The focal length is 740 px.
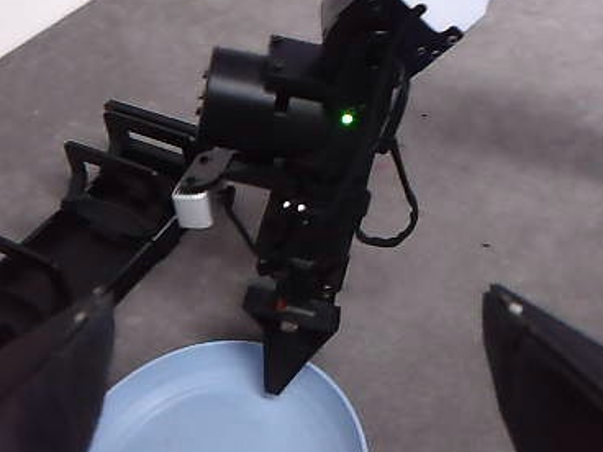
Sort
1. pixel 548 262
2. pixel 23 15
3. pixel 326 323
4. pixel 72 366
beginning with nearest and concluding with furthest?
1. pixel 72 366
2. pixel 326 323
3. pixel 548 262
4. pixel 23 15

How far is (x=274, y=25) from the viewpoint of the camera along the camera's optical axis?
910mm

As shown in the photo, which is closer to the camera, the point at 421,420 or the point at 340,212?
the point at 340,212

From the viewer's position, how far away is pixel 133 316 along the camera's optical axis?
0.604 metres

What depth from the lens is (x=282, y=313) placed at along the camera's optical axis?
1.603 feet

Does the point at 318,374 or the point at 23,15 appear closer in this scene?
the point at 318,374

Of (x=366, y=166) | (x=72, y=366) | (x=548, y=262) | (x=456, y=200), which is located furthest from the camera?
(x=456, y=200)

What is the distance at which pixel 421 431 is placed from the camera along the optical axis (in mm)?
506

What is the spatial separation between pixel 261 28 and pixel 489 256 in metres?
0.451

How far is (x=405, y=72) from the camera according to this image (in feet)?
1.356

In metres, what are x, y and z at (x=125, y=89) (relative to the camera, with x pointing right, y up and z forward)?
(-0.202, 0.157, 0.843)

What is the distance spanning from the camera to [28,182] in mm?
737

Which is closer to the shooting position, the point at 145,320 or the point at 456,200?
the point at 145,320

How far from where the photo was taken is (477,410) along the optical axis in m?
0.512

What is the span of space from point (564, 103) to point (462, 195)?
172mm

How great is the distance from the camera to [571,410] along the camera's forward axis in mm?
102

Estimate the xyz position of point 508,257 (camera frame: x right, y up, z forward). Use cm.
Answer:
(16.6, -2.5, 60.3)

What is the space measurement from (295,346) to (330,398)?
42 mm

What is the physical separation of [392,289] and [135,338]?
0.205 meters

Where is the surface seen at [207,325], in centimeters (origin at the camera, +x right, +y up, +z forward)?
(-7.4, -7.7, 59.1)

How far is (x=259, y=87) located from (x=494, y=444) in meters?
0.275

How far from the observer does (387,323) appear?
0.569 m

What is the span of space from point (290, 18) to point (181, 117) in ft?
0.738
